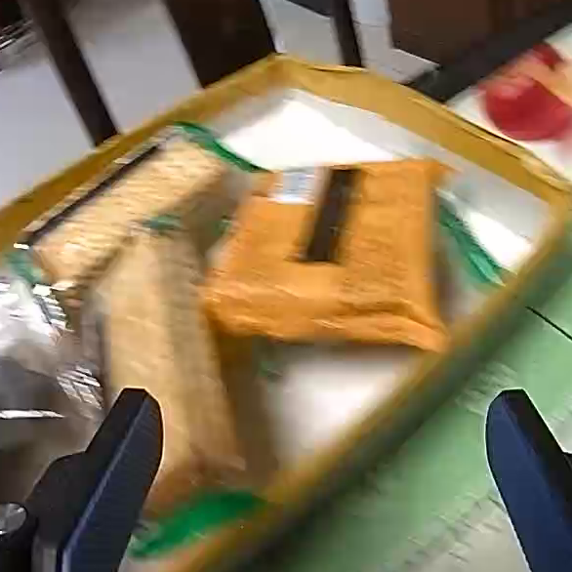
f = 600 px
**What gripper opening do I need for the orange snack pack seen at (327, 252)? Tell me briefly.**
7.2 cm or so.

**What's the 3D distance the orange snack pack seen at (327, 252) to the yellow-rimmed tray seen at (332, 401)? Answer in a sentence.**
It's about 5.3 cm.

